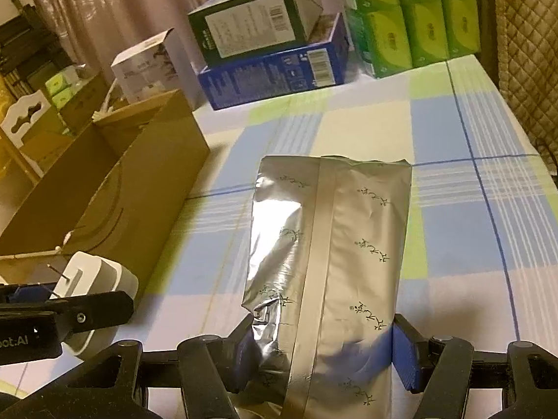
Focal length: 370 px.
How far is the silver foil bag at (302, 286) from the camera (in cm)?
13.5
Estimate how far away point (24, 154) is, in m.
1.036
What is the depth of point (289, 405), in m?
0.115
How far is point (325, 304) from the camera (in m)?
0.128
